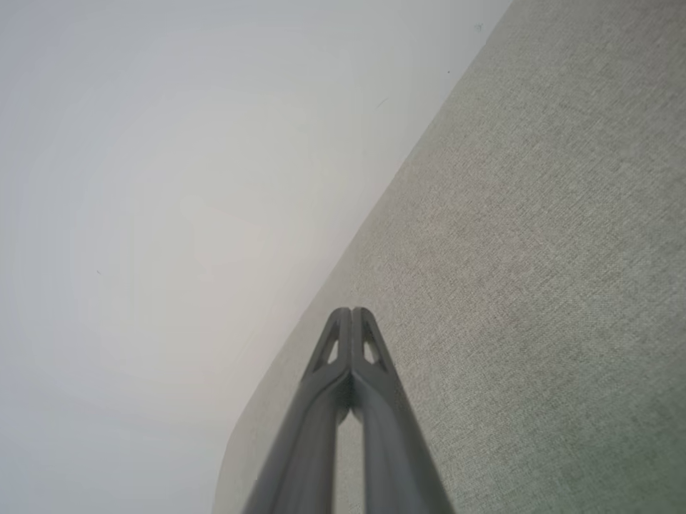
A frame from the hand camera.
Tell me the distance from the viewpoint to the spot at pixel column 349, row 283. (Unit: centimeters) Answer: 36.1
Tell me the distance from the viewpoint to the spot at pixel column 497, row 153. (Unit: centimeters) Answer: 22.2
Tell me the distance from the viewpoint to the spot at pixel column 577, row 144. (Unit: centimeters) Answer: 17.1
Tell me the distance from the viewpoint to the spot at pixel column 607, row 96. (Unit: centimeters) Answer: 16.5
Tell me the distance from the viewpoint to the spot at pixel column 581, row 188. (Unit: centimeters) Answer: 16.0
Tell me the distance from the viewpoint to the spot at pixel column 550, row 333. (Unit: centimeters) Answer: 15.0
